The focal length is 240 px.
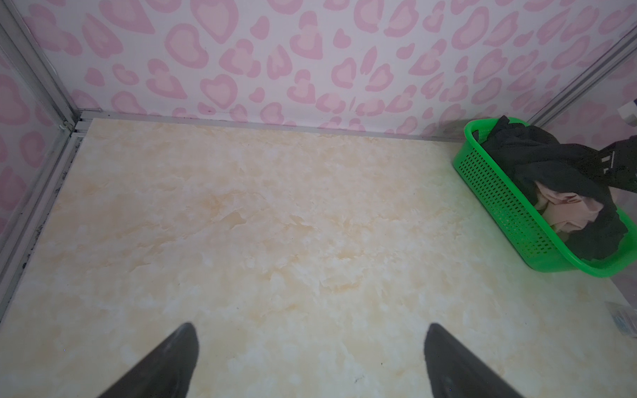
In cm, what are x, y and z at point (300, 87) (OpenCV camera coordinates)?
(-4.2, -22.9, 52.3)

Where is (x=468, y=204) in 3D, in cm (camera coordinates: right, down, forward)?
(36.0, 1.2, 58.3)

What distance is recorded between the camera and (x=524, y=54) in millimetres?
568

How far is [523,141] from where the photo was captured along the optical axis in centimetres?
55.7

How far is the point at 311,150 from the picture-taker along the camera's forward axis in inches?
21.37

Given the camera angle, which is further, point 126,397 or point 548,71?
point 548,71

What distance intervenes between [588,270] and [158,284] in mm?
704

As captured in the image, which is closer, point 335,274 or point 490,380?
point 490,380

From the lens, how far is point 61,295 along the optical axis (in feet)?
0.954

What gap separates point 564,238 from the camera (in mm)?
463

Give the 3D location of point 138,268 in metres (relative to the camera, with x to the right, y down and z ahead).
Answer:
(-0.261, 0.094, 0.330)

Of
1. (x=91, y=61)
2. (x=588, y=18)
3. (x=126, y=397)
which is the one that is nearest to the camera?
(x=126, y=397)

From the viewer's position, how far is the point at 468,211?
0.569 m

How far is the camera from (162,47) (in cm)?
41.1

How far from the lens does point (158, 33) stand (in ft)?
1.293

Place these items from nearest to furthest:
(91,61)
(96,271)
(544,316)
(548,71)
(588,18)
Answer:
(96,271), (91,61), (544,316), (588,18), (548,71)

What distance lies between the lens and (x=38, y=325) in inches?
10.65

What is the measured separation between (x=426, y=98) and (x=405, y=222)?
0.319 m

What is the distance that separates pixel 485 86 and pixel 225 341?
2.519ft

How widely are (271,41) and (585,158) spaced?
24.51 inches

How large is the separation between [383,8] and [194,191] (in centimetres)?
46.1

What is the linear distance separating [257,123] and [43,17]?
36.1 centimetres

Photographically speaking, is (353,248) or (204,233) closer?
(204,233)
